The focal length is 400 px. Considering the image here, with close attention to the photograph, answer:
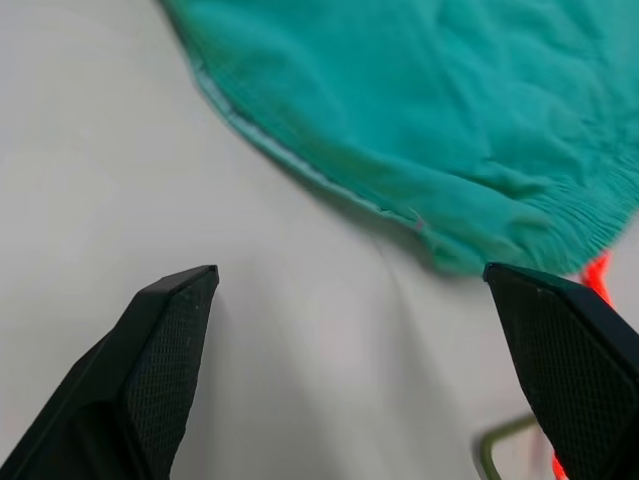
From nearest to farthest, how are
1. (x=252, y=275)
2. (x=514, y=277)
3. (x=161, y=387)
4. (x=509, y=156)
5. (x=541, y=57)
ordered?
(x=161, y=387), (x=514, y=277), (x=252, y=275), (x=509, y=156), (x=541, y=57)

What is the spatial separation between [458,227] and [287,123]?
65 mm

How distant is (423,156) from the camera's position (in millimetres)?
133

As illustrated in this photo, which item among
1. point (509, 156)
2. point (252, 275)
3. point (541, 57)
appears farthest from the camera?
point (541, 57)

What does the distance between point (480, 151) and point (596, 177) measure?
3.85 inches

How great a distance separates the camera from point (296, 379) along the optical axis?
0.393 feet

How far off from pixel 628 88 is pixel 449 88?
0.572 ft

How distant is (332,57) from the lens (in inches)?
5.19

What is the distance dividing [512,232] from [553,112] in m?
0.086

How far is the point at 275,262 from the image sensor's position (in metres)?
0.127

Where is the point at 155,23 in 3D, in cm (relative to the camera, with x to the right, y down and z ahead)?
(-5.4, -7.1, 12.8)

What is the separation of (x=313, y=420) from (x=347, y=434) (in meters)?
0.013

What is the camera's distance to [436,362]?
0.145 meters

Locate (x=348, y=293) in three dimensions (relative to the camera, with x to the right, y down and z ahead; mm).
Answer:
(10, 18, 137)

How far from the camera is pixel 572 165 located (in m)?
0.179

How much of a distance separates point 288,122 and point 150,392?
3.65 inches

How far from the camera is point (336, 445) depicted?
0.120 meters

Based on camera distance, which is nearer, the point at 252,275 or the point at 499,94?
the point at 252,275

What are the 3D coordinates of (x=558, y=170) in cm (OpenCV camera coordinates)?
(10.6, -3.1, 17.6)

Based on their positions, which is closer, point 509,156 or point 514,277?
point 514,277

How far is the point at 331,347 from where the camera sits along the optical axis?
128 millimetres

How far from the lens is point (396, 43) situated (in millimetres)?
133

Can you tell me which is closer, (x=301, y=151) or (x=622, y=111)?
(x=301, y=151)
